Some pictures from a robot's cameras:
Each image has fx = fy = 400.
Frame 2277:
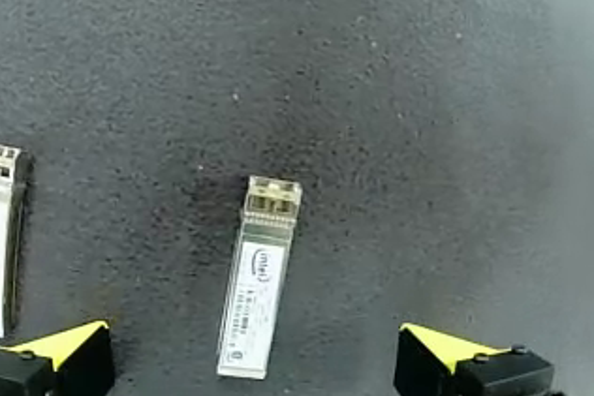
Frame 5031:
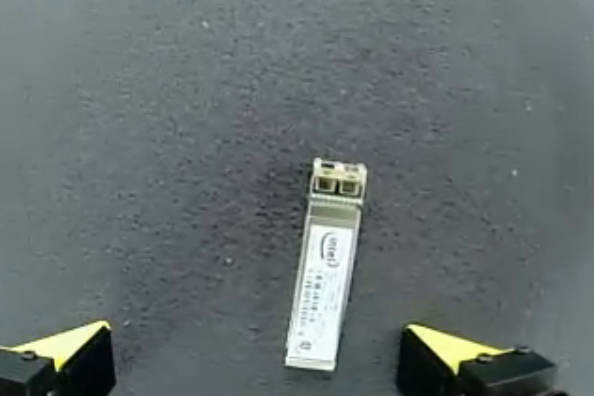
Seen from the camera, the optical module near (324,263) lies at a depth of 10.0cm.
